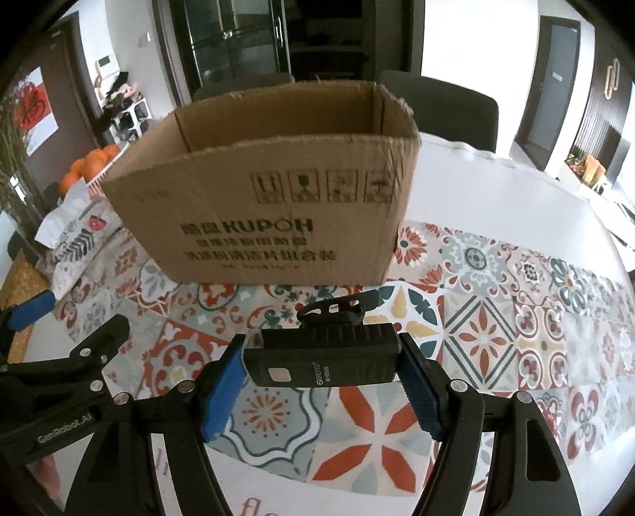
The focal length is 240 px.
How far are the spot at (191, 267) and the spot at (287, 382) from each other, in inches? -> around 6.4 inches
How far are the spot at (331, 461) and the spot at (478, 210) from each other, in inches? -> around 13.9 inches
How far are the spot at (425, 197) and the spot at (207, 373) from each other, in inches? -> around 13.0 inches
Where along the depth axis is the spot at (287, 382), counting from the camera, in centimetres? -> around 11.0 centimetres
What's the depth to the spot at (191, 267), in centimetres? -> around 21.6 centimetres
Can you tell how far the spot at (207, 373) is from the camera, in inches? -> around 3.3 inches
